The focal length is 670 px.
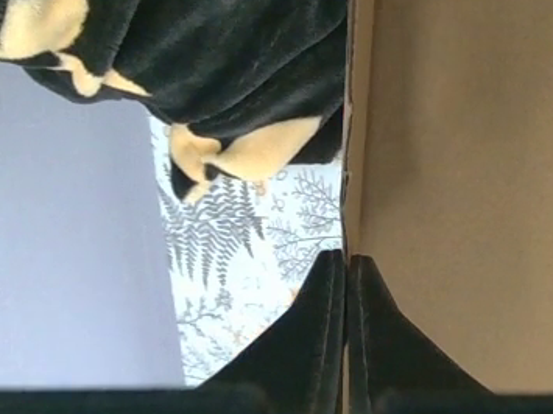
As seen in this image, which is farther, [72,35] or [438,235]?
[72,35]

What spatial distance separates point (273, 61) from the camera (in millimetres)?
338

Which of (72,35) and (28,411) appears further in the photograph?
(72,35)

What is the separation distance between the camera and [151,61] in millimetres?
340

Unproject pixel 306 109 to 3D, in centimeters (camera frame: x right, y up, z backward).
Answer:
(1.7, 5.3, -36.6)

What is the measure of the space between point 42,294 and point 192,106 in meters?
0.22

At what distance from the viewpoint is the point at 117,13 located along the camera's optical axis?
304 mm

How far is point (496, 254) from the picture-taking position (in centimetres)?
17.4

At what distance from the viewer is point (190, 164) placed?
0.44 meters

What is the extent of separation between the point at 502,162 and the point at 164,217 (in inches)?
15.80

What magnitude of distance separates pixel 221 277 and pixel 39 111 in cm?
17.9

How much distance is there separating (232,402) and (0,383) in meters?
0.52

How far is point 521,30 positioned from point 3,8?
0.24m

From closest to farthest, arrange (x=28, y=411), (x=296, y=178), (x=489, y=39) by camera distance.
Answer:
(x=28, y=411) → (x=489, y=39) → (x=296, y=178)

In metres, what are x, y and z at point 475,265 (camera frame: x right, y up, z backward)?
(0.054, -0.016, -0.175)

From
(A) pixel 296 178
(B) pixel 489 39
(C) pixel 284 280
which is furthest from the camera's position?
(C) pixel 284 280

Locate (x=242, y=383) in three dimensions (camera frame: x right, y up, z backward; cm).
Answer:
(-0.4, -2.1, -8.0)

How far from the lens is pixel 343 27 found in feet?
1.08

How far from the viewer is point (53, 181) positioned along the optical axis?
1.697 feet

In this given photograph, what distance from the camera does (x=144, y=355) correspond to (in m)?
0.57

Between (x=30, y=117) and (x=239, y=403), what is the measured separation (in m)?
0.50

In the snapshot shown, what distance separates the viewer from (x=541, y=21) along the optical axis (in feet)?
0.51

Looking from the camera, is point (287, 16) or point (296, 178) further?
point (296, 178)
